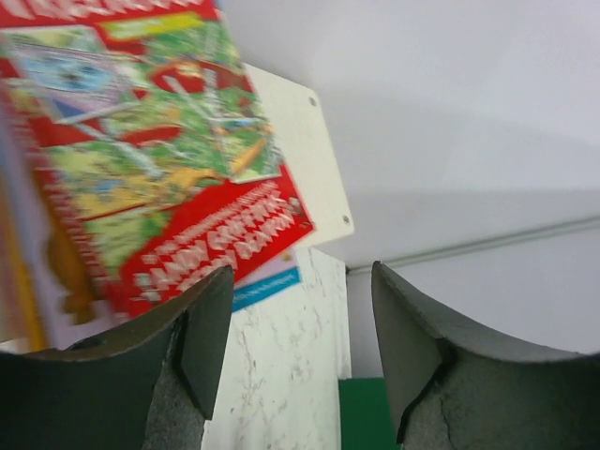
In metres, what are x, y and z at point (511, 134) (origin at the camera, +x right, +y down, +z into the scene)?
(0.333, -0.150, 0.589)

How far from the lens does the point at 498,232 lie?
95.9cm

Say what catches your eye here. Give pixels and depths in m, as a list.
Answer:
- red book (159,169): 0.174 m

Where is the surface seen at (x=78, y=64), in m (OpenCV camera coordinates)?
(-0.098, -0.070, 0.156)

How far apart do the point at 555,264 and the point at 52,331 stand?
1042 millimetres

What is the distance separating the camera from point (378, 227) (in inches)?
36.59

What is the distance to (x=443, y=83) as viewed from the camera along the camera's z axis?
0.491 m

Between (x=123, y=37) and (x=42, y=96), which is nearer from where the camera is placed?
(x=42, y=96)

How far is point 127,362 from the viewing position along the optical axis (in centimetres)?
6.1

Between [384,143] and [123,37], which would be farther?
[384,143]

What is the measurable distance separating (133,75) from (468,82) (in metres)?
0.452

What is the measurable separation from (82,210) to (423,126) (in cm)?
52.7

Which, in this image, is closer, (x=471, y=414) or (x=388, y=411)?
(x=471, y=414)

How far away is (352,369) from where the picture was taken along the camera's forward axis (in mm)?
1081

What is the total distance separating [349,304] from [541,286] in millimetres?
547

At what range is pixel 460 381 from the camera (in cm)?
6.3

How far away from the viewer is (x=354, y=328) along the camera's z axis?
1149mm

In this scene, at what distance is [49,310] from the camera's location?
14.1cm
